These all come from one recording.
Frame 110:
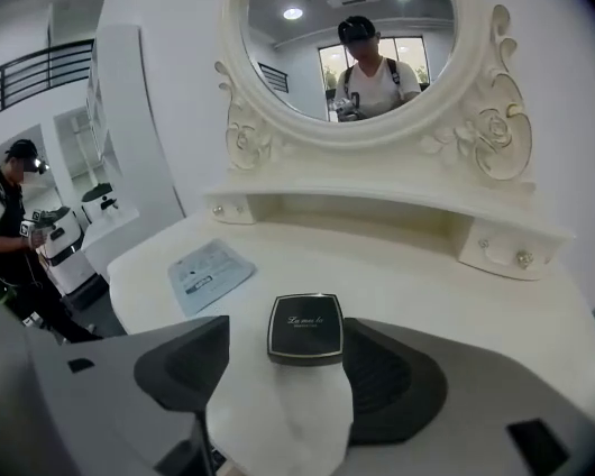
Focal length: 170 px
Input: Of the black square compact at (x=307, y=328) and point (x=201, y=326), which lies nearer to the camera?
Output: Point (x=201, y=326)
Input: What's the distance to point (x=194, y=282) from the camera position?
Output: Approx. 22.7 centimetres
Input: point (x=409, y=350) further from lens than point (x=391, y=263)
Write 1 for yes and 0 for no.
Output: 0
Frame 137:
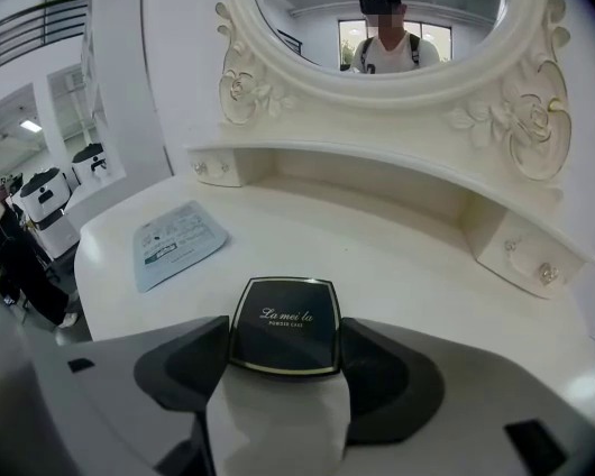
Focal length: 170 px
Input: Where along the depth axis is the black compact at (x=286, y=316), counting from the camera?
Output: Approx. 9.8 centimetres
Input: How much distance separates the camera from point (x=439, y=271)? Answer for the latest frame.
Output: Approx. 15.5 centimetres
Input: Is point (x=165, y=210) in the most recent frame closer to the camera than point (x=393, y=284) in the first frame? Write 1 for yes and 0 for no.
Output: 0
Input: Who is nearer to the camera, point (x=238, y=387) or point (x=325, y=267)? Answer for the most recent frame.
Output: Point (x=238, y=387)
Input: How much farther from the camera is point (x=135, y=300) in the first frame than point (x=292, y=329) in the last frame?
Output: 10.7 centimetres
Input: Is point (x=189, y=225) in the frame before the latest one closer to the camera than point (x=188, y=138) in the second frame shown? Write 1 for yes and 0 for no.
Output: 1
